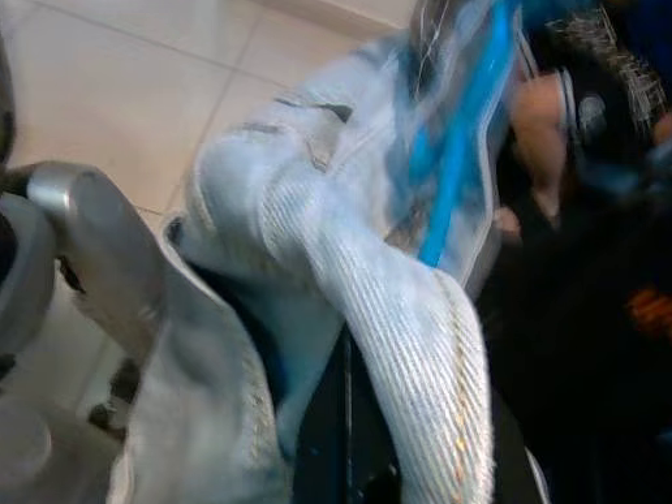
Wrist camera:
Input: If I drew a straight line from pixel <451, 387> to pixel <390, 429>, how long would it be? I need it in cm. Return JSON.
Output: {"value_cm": 1.0}
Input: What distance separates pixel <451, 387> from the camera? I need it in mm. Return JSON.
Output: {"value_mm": 66}
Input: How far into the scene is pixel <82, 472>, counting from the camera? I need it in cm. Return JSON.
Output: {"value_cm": 45.3}
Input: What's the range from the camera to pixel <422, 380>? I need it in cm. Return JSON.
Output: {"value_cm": 6.7}
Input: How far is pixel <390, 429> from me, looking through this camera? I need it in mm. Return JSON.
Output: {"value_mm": 67}
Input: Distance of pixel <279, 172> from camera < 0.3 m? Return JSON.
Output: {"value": true}
